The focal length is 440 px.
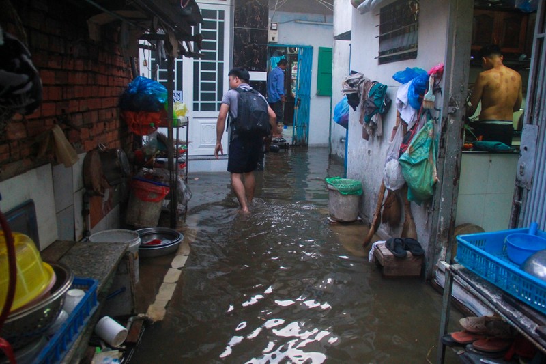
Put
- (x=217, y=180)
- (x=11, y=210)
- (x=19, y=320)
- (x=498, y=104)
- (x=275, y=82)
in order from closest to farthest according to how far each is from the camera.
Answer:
1. (x=19, y=320)
2. (x=11, y=210)
3. (x=498, y=104)
4. (x=217, y=180)
5. (x=275, y=82)

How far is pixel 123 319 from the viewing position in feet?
11.5

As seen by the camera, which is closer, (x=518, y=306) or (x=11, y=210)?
(x=518, y=306)

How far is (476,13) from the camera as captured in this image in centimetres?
522

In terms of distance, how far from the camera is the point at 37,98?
195 centimetres

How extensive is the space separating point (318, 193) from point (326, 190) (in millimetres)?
300

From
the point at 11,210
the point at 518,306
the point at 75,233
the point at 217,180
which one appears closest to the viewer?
the point at 518,306

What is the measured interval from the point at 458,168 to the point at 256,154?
314cm

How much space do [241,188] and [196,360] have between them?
3.73 m

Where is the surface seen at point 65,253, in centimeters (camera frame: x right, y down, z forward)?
(-157, 54, 334)

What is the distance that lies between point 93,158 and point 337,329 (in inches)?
112

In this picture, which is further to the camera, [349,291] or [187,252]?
[187,252]

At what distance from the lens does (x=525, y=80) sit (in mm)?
6629

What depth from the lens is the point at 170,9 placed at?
14.2 ft

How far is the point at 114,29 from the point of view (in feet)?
17.0

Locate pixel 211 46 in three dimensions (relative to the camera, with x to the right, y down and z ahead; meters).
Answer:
(-1.33, -2.96, 9.59)

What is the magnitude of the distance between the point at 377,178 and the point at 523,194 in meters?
2.56

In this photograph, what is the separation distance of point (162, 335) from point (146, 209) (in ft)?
7.30

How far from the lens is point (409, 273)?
181 inches

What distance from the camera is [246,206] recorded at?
6.79 meters

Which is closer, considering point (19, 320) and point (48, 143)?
point (19, 320)

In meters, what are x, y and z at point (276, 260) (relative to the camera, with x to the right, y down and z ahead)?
(0.04, 0.90, 5.03)

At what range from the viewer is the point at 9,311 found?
1.80 m
